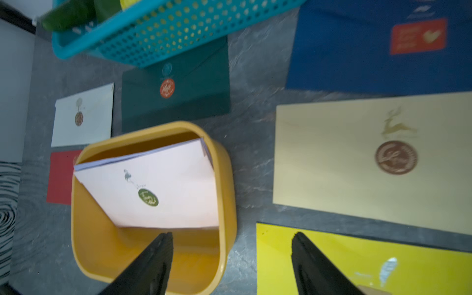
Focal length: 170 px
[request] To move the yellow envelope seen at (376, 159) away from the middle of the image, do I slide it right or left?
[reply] right
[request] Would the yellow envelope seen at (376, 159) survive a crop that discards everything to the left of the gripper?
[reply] yes
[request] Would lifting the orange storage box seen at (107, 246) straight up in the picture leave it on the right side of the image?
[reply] no
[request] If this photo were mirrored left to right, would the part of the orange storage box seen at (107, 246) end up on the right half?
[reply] yes
